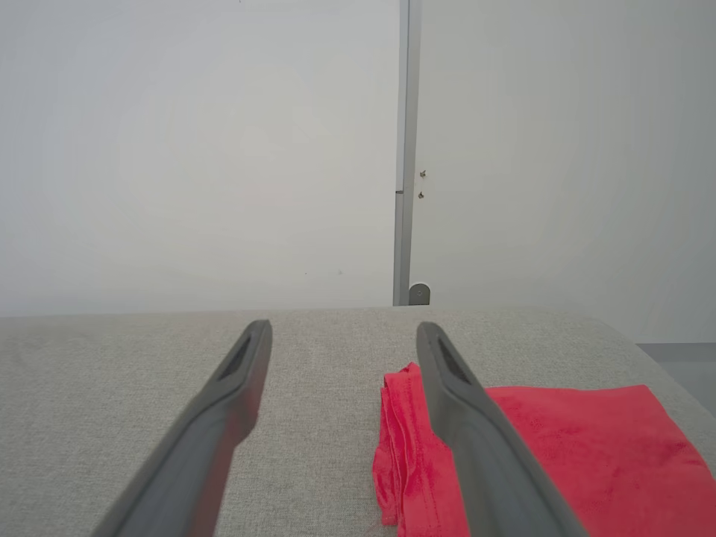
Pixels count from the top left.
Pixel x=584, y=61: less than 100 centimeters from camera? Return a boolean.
true
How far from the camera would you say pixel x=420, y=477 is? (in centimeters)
22.4 centimeters
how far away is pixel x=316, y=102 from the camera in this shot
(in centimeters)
56.6 centimeters
